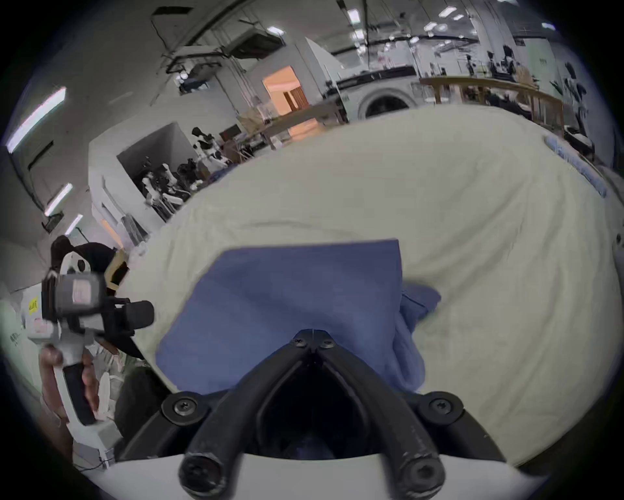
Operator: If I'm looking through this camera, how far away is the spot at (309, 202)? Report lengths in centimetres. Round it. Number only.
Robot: 30
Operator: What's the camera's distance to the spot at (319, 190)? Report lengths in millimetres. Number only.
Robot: 321
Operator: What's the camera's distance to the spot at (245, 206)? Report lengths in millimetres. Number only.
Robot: 422
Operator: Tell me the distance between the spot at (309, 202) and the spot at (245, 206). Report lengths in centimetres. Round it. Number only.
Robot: 20
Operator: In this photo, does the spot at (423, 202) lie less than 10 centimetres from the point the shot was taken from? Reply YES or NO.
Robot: NO
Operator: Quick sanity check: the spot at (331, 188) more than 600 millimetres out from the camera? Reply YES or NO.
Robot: NO
